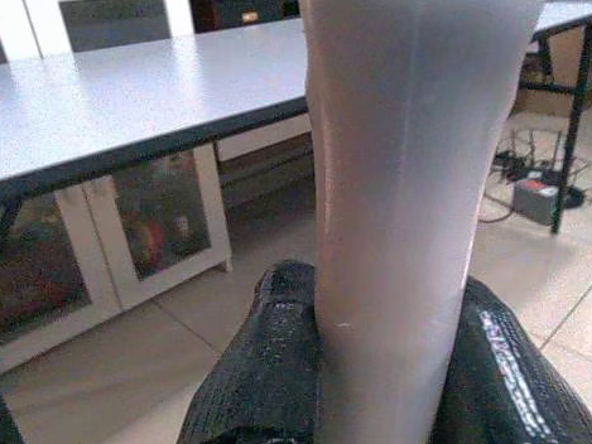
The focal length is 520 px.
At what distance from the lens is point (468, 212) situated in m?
0.061

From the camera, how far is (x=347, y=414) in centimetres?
7.4

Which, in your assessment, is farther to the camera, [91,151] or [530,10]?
[91,151]

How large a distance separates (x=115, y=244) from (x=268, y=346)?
4.259ft

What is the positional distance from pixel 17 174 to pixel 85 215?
32.58 inches

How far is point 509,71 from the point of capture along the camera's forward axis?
0.066 m

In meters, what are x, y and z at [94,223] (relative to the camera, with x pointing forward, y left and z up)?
(1.255, 0.476, -0.006)

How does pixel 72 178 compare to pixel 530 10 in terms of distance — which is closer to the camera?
pixel 530 10

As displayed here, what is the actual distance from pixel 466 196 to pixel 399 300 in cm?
1.5

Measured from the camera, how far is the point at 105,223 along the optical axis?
1269mm

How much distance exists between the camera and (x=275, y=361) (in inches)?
2.47

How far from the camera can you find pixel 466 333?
0.073 m

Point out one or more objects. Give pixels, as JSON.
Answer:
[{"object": "broom handle", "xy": [407, 153]}]

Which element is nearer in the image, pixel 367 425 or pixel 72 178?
pixel 367 425

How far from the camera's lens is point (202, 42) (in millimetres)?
1072

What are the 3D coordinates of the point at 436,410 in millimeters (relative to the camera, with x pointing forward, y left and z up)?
(76, -21, -29)

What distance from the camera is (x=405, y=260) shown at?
0.061 metres
